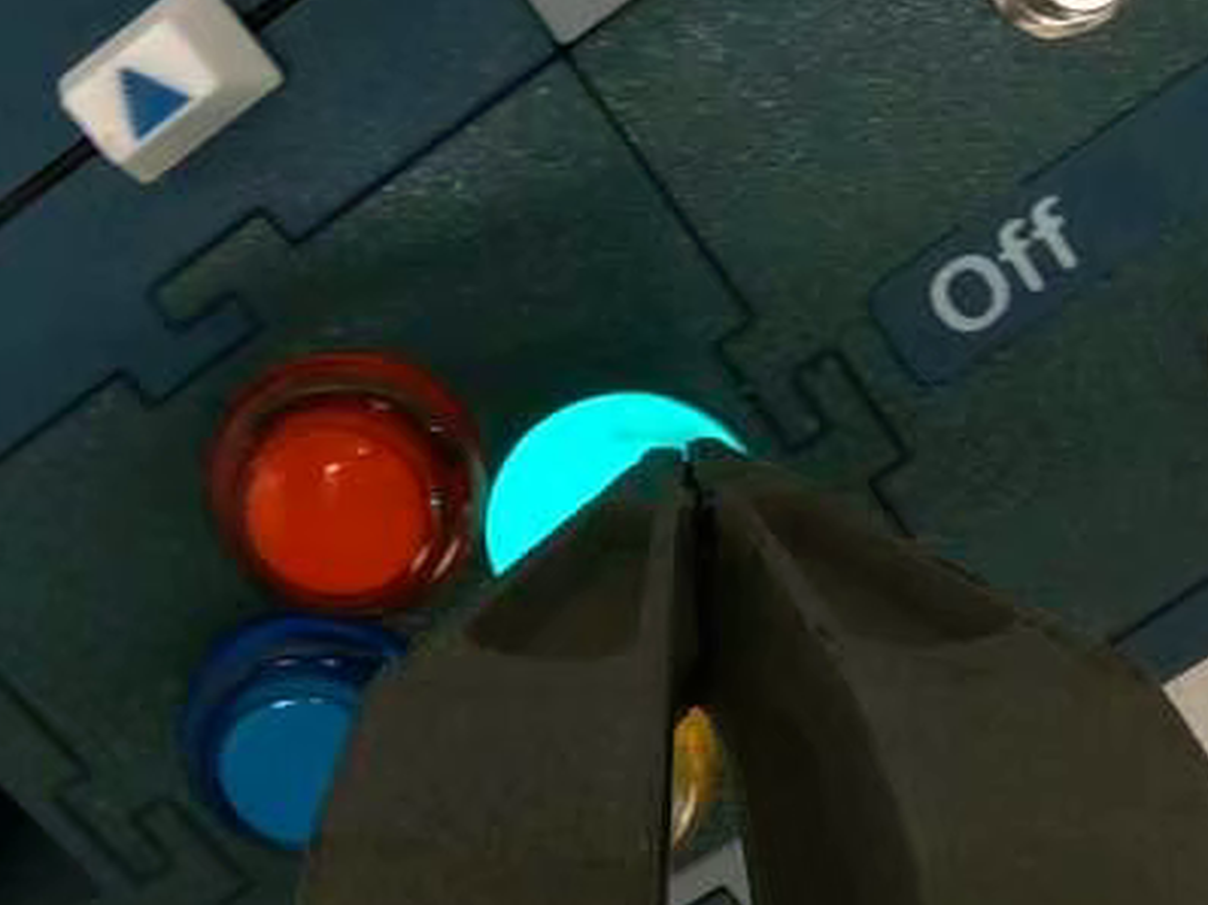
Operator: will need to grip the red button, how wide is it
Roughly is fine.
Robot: 3cm
